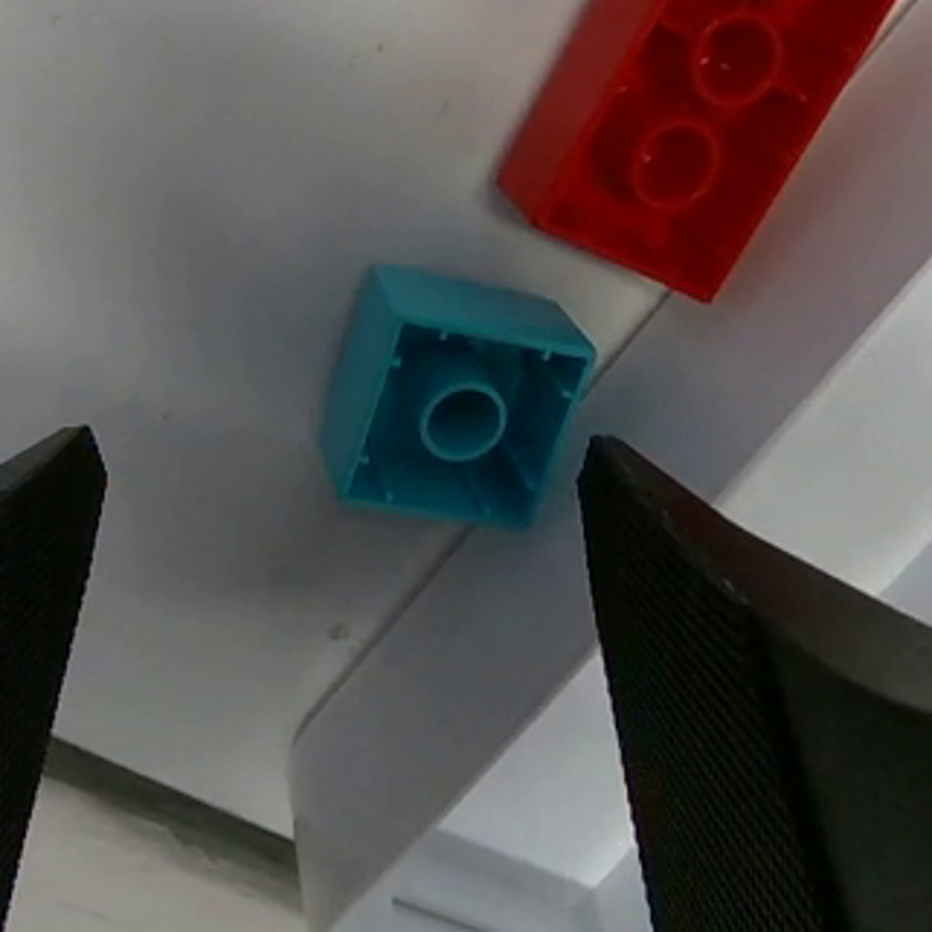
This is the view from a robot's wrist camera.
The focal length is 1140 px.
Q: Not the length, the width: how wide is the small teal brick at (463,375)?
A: roughly 3.6 centimetres
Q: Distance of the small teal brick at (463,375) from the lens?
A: roughly 16.3 centimetres
